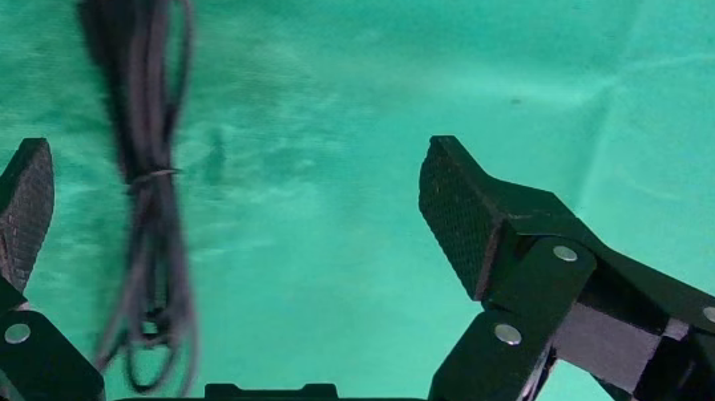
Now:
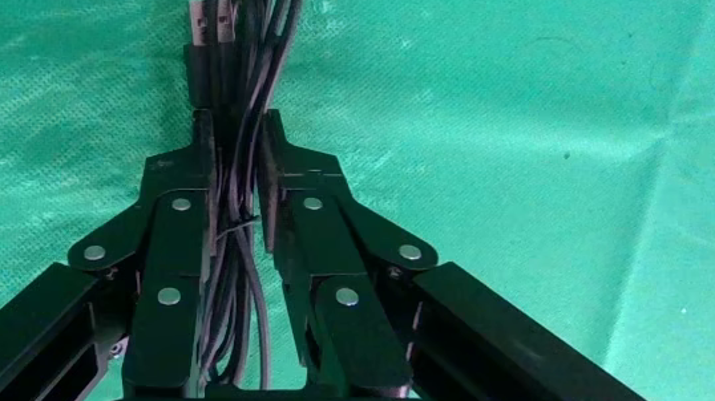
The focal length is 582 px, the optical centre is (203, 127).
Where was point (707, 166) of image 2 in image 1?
[655, 115]
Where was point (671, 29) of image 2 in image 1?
out of view
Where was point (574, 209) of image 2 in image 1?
[522, 155]
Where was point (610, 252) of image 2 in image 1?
hidden
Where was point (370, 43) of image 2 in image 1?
out of view
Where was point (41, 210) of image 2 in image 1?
out of view
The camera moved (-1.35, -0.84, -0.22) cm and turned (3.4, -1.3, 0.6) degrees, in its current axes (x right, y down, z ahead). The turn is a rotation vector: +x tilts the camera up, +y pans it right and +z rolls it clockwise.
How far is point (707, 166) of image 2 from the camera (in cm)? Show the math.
Match in image 1: (655, 115)
Lens distortion: too large to triangulate
Depth ≈ 21.5 cm
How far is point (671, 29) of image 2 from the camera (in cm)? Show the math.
Match in image 1: out of view, so can't triangulate
Depth ≈ 19.8 cm
